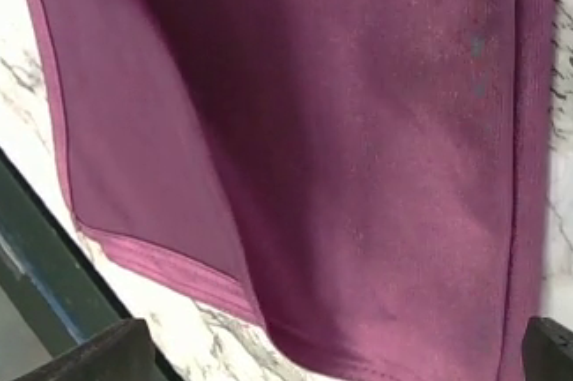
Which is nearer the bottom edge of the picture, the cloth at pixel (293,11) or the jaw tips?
the jaw tips
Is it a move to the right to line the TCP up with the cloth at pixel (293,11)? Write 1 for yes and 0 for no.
0
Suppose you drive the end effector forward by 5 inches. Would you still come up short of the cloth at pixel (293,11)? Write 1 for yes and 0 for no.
0
